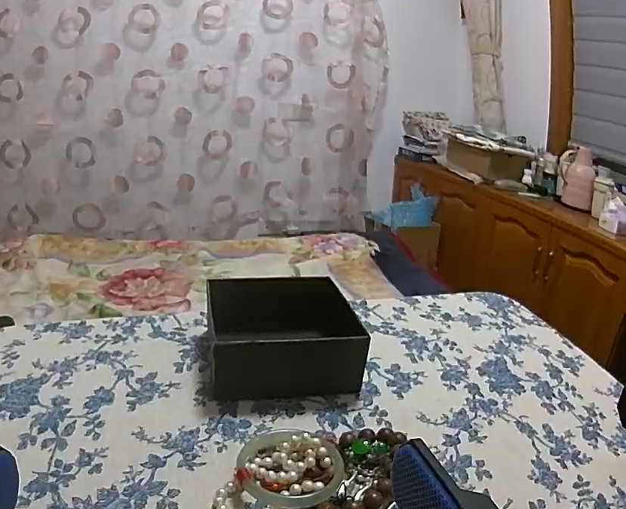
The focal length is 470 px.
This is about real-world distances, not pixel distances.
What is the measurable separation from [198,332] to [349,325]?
0.520ft

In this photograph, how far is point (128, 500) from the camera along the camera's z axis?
24.9 cm

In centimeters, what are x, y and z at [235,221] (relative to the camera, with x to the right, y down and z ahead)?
(-38.4, -16.8, 231.3)

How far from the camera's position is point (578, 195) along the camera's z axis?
1627 mm

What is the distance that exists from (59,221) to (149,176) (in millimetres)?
491

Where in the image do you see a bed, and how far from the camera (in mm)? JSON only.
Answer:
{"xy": [161, 271], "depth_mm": 1313}

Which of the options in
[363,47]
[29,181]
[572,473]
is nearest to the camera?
[572,473]

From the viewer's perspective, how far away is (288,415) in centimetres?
35.5

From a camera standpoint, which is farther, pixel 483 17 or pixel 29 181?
pixel 483 17

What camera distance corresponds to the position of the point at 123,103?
194.7cm

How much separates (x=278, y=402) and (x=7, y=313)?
870 mm

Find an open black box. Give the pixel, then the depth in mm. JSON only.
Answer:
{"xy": [286, 347], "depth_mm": 355}

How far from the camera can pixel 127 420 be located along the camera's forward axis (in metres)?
0.32

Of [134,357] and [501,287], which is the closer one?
[134,357]

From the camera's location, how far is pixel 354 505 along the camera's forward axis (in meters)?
0.25

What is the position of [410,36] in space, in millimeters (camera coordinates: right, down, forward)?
(586, -1191, 2324)

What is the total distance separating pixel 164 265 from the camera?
1.37 meters

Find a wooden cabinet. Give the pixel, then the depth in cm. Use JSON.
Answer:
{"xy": [576, 264], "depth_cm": 141.5}

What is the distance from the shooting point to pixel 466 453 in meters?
0.33

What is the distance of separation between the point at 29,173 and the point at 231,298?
1.92 metres
